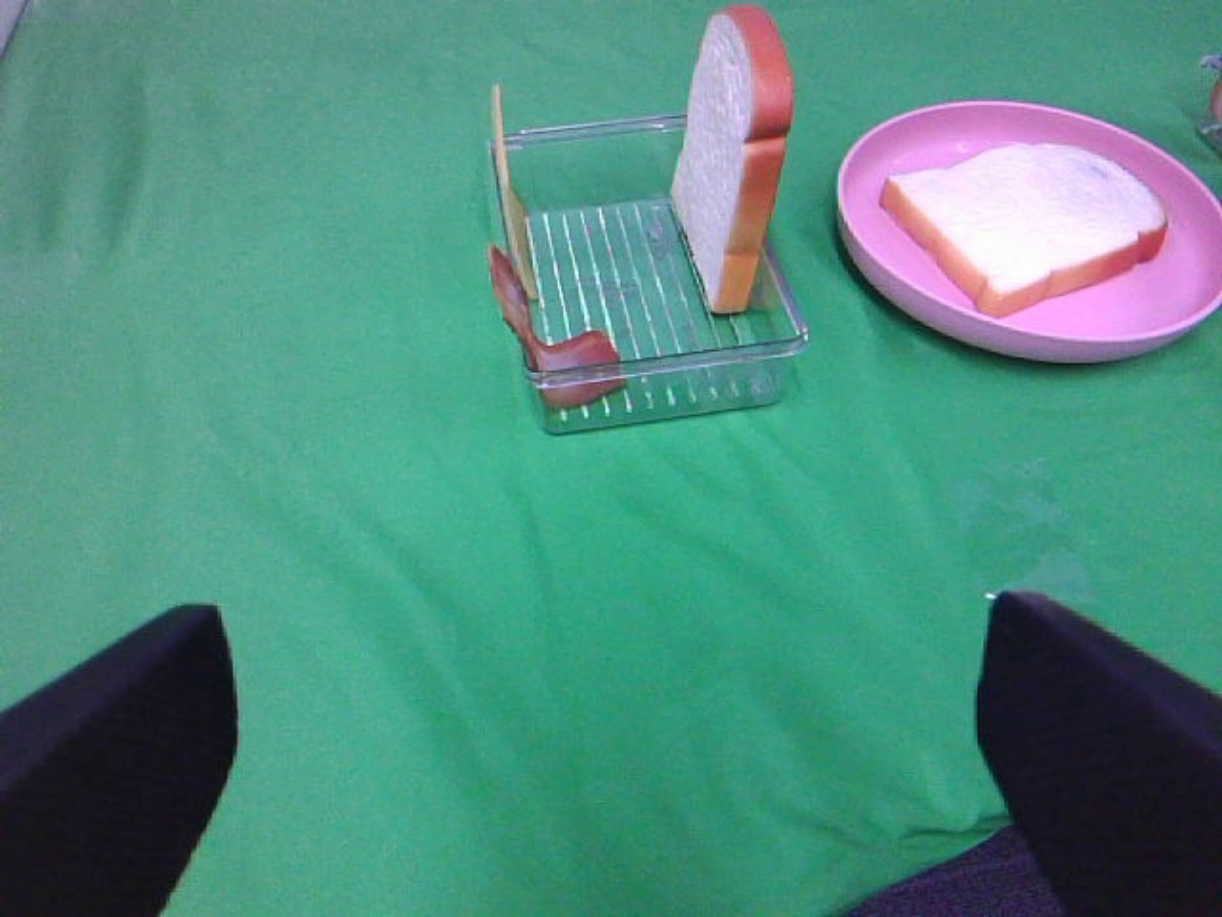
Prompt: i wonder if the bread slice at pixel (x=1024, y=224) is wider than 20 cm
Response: No

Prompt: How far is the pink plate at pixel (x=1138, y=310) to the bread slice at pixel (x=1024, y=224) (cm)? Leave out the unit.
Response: 7.5

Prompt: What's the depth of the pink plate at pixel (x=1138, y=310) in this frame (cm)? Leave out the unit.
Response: 50.8

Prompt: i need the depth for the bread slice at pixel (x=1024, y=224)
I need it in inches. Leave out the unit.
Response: 20.3

